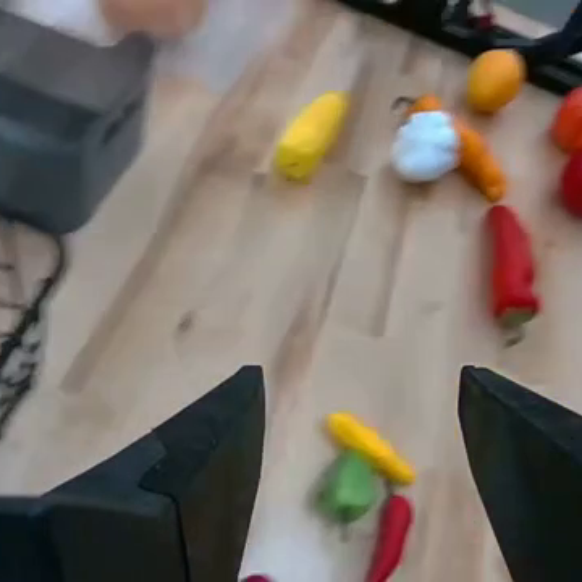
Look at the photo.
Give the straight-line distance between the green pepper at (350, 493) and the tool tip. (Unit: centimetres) 18.7 cm.
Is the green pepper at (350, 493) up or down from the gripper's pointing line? Down.
